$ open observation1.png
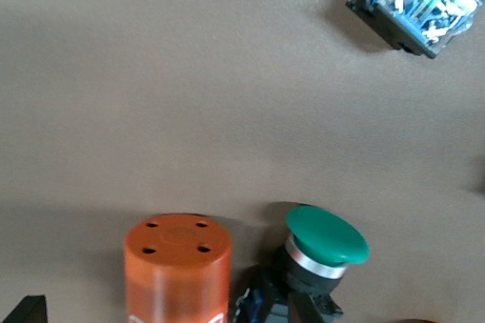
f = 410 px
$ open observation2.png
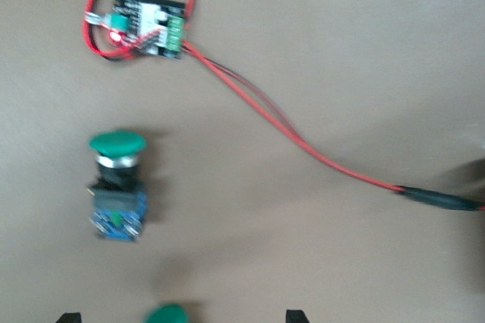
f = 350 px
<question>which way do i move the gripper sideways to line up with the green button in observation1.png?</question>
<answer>Right.</answer>
